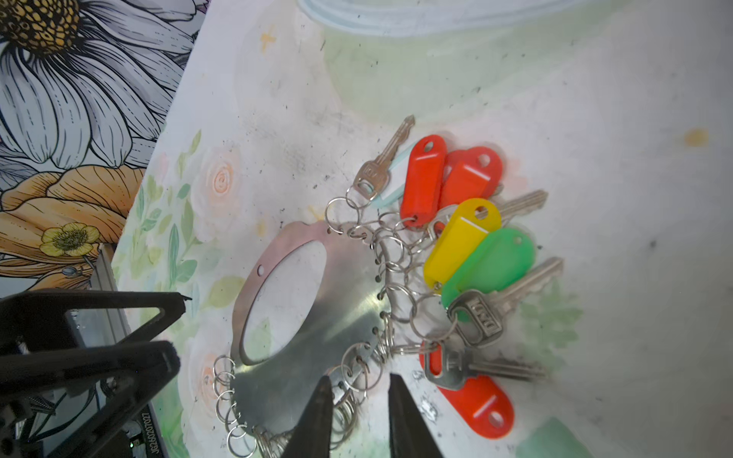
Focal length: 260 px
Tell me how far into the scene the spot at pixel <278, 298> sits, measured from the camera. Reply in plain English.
I'd say 0.197 m.
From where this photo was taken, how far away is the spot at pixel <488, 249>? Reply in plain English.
Around 0.120 m.
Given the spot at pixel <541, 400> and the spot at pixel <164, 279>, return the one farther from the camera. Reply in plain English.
The more distant is the spot at pixel <164, 279>.
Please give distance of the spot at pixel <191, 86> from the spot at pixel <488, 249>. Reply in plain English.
Somewhere around 0.375 m.
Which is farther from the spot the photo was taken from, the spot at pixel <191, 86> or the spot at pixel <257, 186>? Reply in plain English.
That's the spot at pixel <191, 86>.
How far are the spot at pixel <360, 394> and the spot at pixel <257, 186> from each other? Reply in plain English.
The distance is about 0.175 m.
